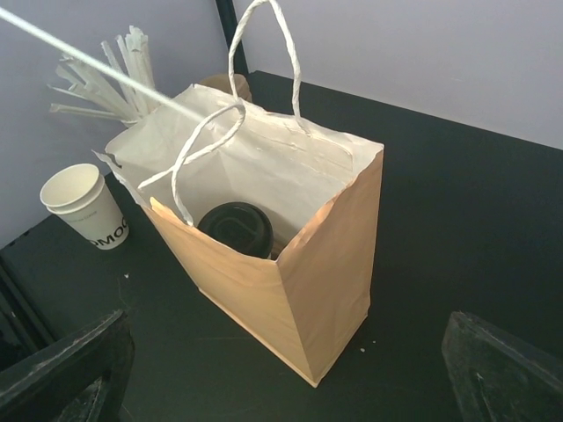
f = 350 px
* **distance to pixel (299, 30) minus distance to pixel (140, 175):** 42.1 cm
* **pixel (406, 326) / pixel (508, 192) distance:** 28.2 cm
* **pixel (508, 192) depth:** 52.5 cm
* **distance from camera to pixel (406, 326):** 41.9 cm
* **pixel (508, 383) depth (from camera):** 6.8 cm
